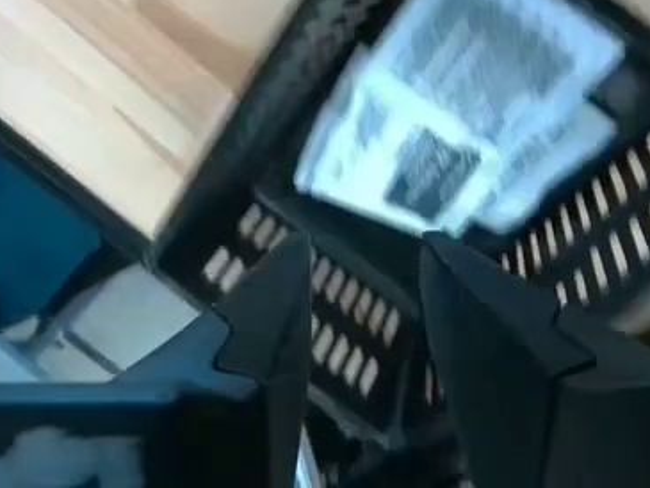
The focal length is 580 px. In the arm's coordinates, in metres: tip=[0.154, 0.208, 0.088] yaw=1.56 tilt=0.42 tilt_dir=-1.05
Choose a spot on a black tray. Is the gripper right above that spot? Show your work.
Black tray: pixel (647, 186)
Where the gripper would land: (461, 79)
Gap right in the picture ≈ 0.056 m
Gap up in the picture ≈ -0.017 m
Picture right, in the arm's axes = (cos(yaw), sin(yaw)) = (cos(1.56), sin(1.56)) = (0.011, 1.000)
Picture up, in the arm's axes = (-sin(yaw), cos(yaw)) = (-1.000, 0.011)
Move = gap right · picture right + gap up · picture up = 0.056 · (0.011, 1.000) + (-0.017) · (-1.000, 0.011) = (0.018, 0.056) m
Goal = tip + move = (0.154, 0.208) + (0.018, 0.056) = (0.172, 0.264) m
Length of the move = √(0.018² + 0.056²) = 0.059 m
Lined up (within 0.02 m)? 0.059 ≥ 0.02, so no
